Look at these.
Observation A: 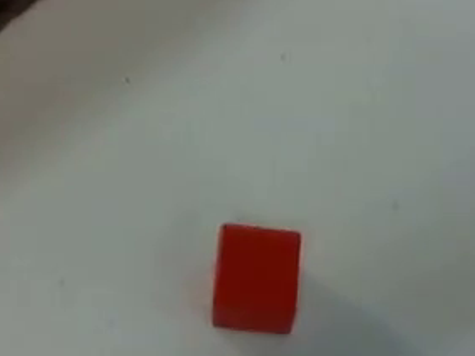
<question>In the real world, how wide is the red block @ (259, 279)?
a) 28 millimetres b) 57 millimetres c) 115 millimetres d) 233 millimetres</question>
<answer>a)</answer>
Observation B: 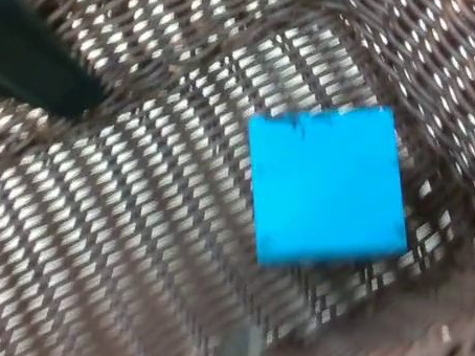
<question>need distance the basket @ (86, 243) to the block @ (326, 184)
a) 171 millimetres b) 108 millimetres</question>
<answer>a)</answer>
